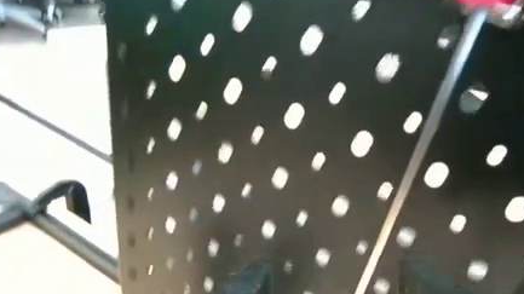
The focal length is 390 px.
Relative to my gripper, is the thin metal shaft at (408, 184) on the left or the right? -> right
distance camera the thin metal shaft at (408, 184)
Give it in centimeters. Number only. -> 13
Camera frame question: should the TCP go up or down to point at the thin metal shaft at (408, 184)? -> up
